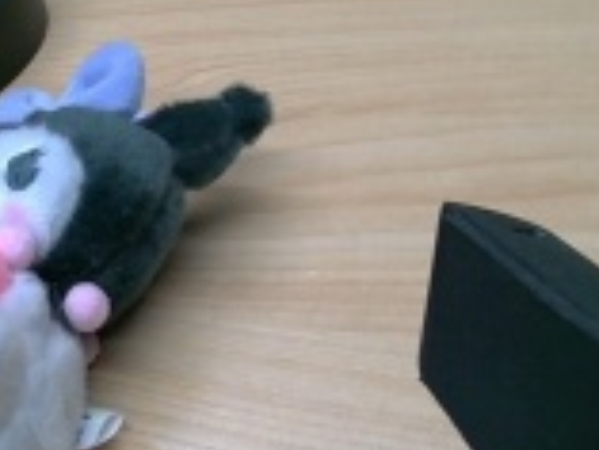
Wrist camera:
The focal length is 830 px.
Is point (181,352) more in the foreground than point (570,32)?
yes
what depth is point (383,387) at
18.7 cm
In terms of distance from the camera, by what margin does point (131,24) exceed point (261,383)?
13.1 cm
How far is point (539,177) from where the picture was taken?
23.5 cm
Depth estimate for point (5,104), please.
21.2 cm
